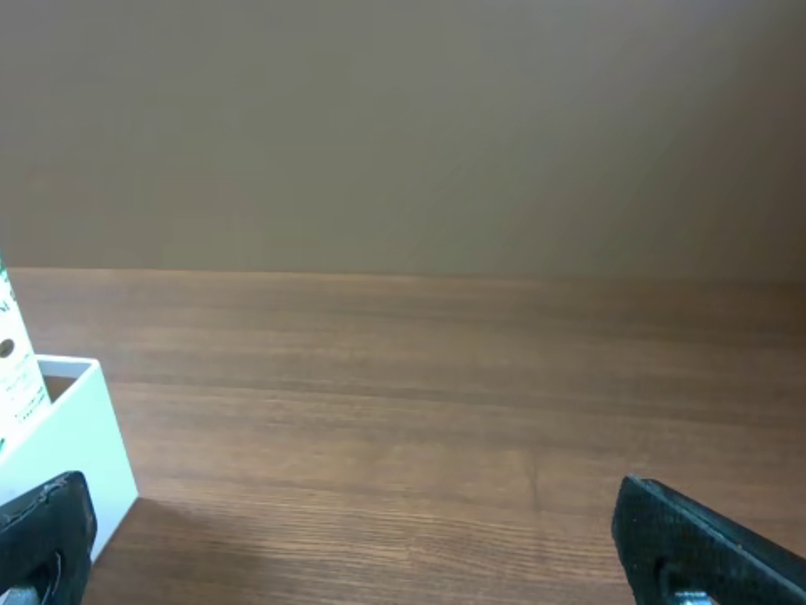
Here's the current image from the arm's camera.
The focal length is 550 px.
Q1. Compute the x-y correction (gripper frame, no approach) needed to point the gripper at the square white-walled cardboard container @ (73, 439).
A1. Left: 5.9 inches and down: 4.2 inches.

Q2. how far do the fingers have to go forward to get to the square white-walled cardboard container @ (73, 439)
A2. 5.8 inches.

